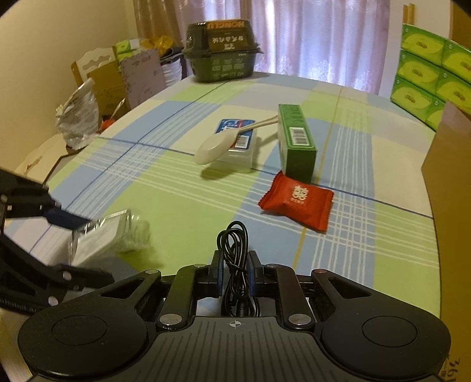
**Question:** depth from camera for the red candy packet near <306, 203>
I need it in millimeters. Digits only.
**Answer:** 205

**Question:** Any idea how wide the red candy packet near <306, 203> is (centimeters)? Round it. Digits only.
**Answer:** 4

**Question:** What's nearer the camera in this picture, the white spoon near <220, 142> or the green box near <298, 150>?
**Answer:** green box

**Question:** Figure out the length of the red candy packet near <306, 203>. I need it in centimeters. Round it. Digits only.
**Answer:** 7

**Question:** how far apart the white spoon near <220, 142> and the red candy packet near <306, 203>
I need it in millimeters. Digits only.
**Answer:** 118

